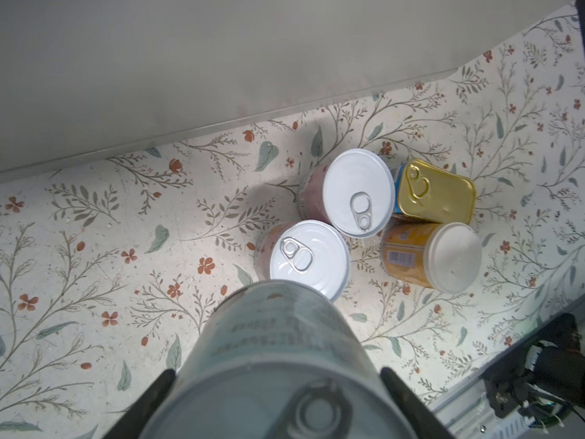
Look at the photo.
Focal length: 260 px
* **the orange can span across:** 2.4 inches.
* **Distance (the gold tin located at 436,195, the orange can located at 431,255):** 2.7 inches.
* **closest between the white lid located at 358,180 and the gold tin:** The white lid.
